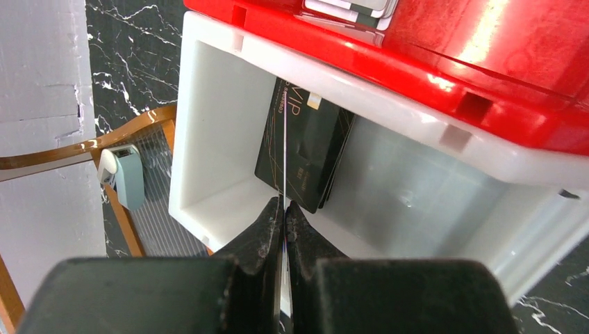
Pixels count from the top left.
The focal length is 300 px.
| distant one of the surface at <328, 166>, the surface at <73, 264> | the surface at <328, 166> |
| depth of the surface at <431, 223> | 7 inches |
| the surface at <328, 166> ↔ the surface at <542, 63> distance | 5 inches |
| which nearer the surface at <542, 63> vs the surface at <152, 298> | the surface at <152, 298> |
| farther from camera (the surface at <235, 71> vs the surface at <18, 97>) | the surface at <18, 97> |
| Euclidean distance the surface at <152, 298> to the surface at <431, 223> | 7 inches |
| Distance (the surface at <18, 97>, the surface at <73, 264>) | 17 inches |
